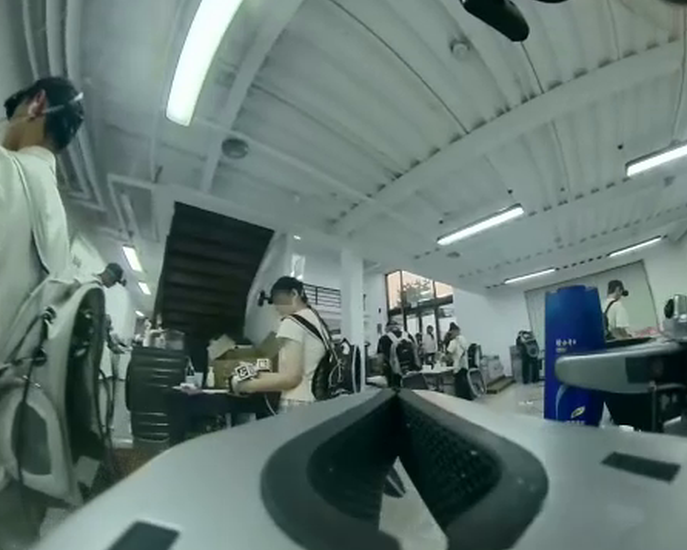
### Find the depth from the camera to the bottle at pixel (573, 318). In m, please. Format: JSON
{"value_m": 0.14}

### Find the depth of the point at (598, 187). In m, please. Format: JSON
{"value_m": 1.84}

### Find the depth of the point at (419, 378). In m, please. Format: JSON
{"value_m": 2.32}

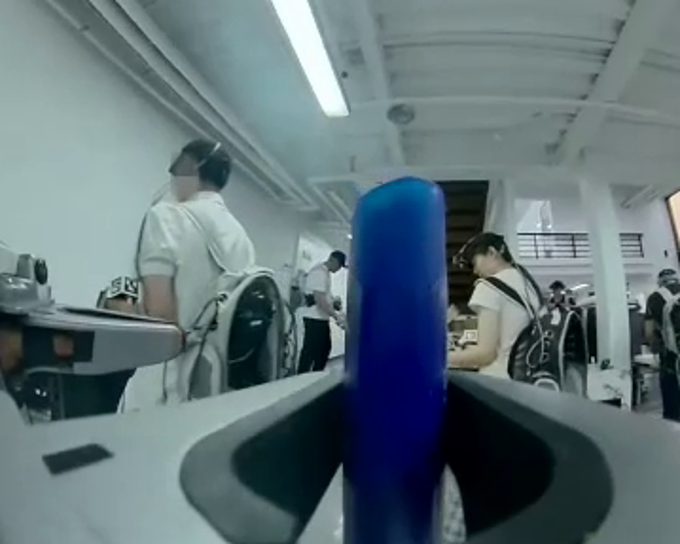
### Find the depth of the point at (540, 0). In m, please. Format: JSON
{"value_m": 0.94}

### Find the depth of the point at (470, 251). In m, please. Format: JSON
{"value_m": 1.26}

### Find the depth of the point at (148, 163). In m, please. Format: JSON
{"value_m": 2.08}

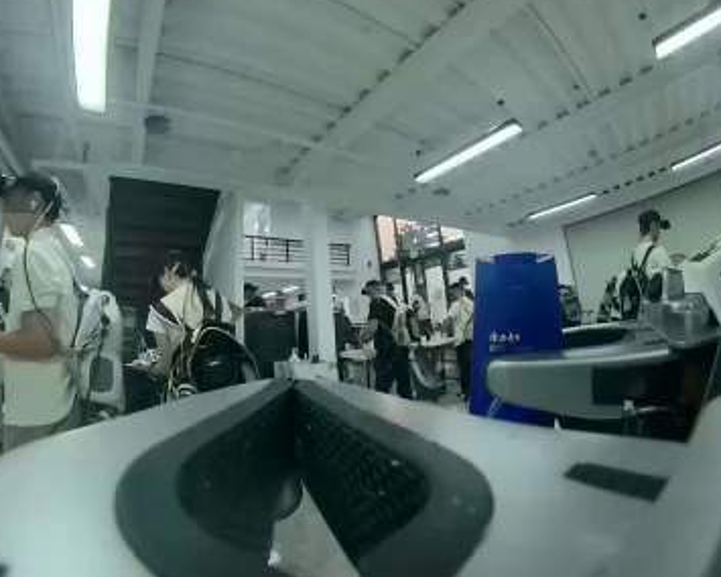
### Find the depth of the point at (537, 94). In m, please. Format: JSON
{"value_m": 2.42}

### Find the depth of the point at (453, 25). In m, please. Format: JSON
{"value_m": 1.55}

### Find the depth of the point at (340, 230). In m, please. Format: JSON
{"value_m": 4.84}

